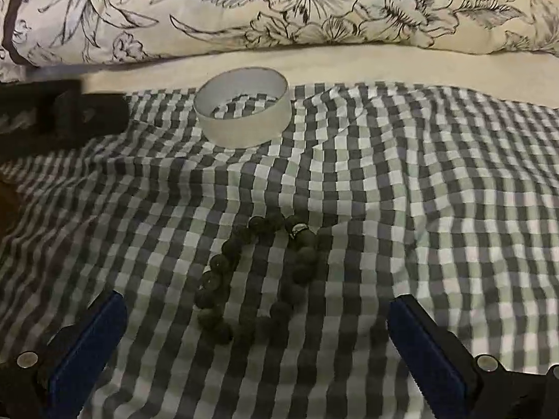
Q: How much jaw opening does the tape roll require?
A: About 7.7cm, judging by the image.
